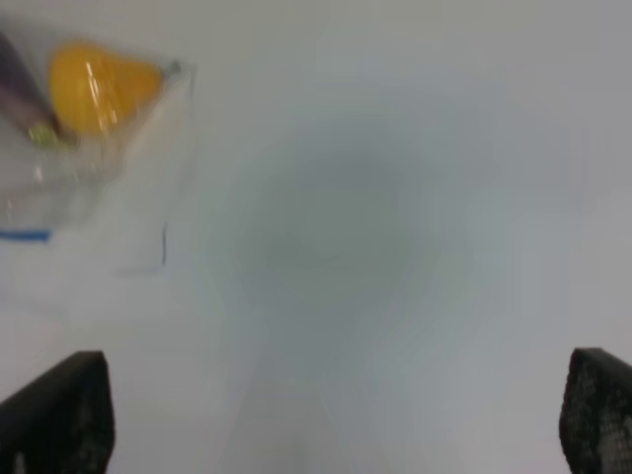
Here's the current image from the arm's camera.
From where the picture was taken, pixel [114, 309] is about 0.400 meters away.
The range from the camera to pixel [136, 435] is 0.352 meters.
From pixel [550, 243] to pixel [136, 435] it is 0.292 meters.
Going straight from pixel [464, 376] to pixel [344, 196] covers 0.155 meters.
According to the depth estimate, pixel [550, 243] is 0.405 meters from the camera.
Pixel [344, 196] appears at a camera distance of 0.438 meters.
